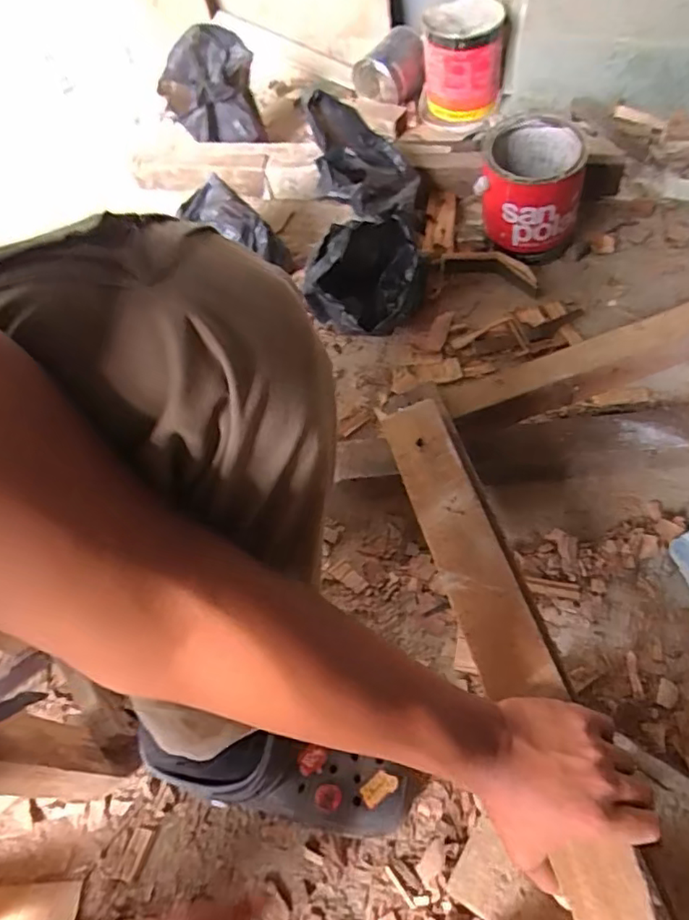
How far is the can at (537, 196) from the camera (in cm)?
89.8
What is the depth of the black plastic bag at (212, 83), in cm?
100.4
